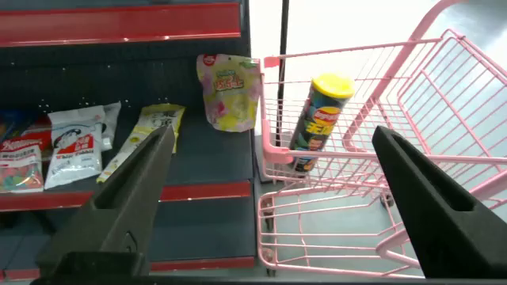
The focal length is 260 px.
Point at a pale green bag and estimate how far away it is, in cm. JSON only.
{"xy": [230, 90], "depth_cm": 67.4}
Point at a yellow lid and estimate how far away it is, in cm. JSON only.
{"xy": [333, 85], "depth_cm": 38.9}
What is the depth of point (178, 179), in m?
0.639
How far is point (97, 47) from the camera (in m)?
0.655
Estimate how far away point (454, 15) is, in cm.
265.0
